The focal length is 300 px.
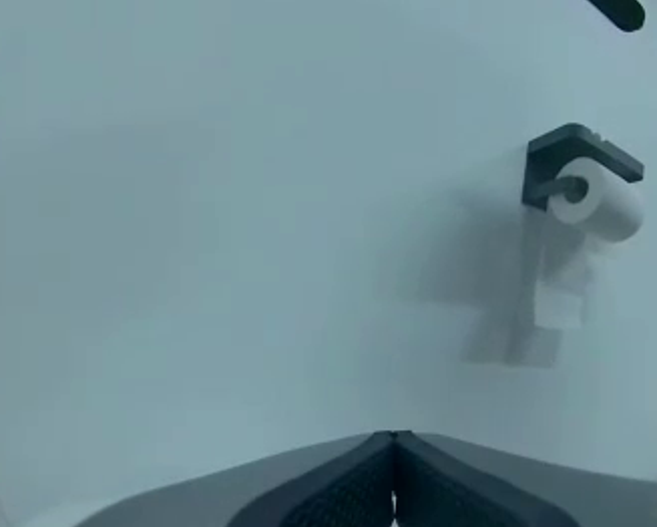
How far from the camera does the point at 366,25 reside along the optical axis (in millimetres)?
364

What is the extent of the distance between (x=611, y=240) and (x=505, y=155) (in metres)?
0.193

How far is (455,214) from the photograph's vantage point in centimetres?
37.4

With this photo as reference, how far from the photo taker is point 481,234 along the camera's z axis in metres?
0.376

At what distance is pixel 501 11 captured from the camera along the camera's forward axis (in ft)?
1.223

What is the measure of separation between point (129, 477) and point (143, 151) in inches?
17.43

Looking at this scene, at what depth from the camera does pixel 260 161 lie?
36.2cm

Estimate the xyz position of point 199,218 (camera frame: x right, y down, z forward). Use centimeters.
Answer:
(-15.4, -5.4, 36.0)

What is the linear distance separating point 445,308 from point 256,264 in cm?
24.5

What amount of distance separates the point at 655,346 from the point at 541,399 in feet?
1.137

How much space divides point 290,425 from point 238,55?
480 mm

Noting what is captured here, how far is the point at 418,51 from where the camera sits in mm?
368

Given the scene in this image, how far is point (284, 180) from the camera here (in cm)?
36.4

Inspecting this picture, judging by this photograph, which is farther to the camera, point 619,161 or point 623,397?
point 623,397

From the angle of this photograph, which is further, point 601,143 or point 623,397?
point 623,397

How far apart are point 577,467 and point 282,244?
67.2 centimetres

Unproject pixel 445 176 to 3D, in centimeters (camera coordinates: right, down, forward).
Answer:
(14.9, -11.7, 37.3)

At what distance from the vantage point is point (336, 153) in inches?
14.43

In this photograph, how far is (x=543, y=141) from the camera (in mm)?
341

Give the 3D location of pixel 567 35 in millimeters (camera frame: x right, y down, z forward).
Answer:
(413, -436, 380)
